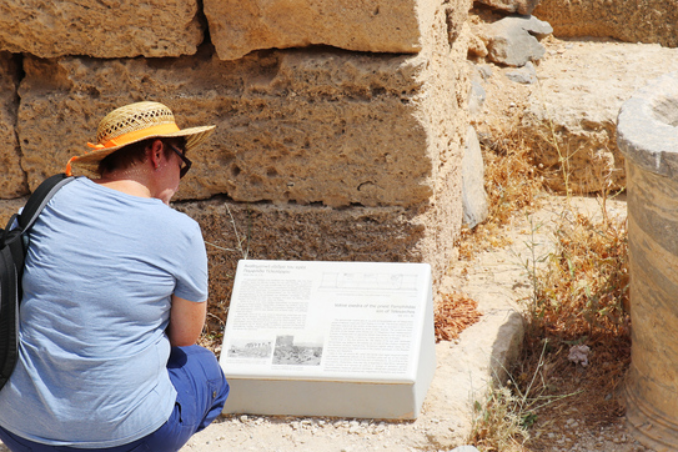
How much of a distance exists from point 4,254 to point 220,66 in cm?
149

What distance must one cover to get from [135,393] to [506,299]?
2.08m

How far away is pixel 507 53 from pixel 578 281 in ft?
6.71

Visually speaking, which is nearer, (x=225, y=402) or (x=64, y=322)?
(x=64, y=322)

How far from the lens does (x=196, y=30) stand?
3.73 meters

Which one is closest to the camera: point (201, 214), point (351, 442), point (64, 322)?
point (64, 322)

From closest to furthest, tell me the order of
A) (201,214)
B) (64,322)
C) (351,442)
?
(64,322)
(351,442)
(201,214)

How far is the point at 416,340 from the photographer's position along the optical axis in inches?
135

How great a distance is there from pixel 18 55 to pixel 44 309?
5.63 ft

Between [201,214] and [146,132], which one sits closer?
[146,132]

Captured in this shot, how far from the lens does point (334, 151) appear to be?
12.7 feet

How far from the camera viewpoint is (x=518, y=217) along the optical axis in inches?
198

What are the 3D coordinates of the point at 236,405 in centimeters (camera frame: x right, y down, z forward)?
(-42, 73, 356)

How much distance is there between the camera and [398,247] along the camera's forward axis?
3990 millimetres

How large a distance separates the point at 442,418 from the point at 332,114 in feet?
4.44

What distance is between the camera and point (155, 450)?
9.41 ft

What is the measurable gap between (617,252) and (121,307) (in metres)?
2.54

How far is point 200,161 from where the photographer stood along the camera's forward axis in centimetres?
397

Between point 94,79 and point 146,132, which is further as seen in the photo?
point 94,79

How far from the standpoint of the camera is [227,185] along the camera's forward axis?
402cm

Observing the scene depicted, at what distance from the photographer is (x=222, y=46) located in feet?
12.2

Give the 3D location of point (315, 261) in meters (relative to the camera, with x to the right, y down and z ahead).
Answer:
(-0.10, 0.16, 3.84)

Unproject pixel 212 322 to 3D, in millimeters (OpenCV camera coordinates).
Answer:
(-597, 458, 4140)
